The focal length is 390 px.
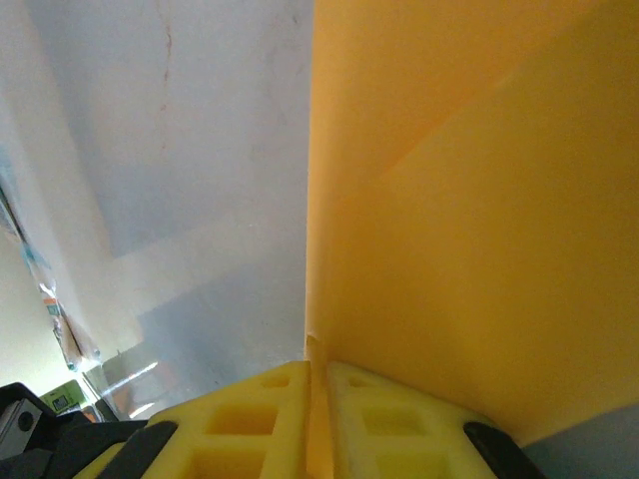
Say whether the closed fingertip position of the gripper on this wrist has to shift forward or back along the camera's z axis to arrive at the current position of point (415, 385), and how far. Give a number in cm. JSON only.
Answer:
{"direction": "back", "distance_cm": 2.1}

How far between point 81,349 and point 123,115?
434mm

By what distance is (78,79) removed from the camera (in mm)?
143

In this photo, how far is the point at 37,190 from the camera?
284mm

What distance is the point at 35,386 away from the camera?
634mm

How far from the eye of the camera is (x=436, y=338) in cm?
6.6

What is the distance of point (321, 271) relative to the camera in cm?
8.0

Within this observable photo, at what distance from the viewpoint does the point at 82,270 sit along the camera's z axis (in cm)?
27.4

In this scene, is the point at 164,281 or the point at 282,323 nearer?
the point at 282,323

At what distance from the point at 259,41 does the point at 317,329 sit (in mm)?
60

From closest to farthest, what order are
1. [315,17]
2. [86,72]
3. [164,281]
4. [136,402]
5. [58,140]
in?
1. [315,17]
2. [86,72]
3. [164,281]
4. [58,140]
5. [136,402]

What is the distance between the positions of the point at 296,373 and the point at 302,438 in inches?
0.77

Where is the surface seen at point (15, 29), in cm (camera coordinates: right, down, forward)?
(-13.6, -9.5, 17.5)

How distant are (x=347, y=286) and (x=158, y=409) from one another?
9.60 inches

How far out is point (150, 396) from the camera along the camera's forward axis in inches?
10.46

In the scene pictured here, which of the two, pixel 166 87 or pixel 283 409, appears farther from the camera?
pixel 166 87

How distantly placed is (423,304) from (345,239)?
0.018 m

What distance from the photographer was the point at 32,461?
0.332 ft

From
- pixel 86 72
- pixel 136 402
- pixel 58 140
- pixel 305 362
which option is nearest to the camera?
pixel 305 362

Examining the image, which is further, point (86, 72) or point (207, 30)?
point (86, 72)

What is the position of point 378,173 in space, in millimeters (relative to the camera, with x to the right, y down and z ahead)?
(10, -10, 62)

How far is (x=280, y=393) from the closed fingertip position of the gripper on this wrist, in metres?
0.022

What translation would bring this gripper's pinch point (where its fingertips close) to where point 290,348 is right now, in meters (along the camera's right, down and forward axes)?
(-0.009, -0.005, 0.010)

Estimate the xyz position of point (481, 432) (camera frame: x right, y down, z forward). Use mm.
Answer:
(26, 30, 61)

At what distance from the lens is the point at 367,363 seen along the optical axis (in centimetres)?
8.0

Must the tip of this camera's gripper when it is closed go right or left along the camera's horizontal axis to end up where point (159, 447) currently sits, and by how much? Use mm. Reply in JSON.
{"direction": "left", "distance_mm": 25}

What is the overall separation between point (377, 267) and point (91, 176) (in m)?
0.158
